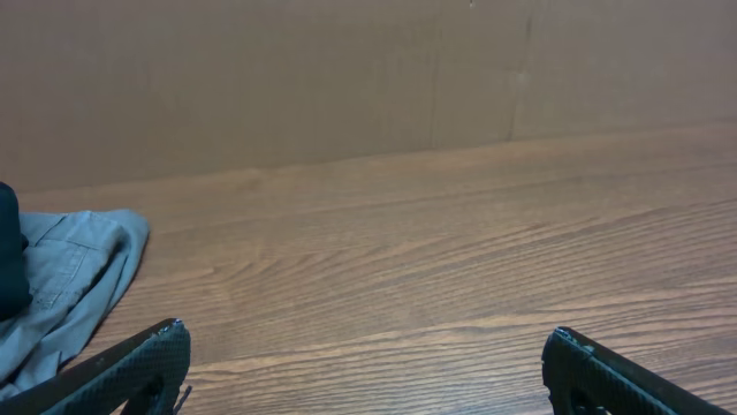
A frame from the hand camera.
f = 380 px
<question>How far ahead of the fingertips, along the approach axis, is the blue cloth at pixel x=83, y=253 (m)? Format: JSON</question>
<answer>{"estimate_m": 0.216}</answer>
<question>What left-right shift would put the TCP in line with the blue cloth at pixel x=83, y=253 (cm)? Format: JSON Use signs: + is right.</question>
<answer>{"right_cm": -26.3}</answer>
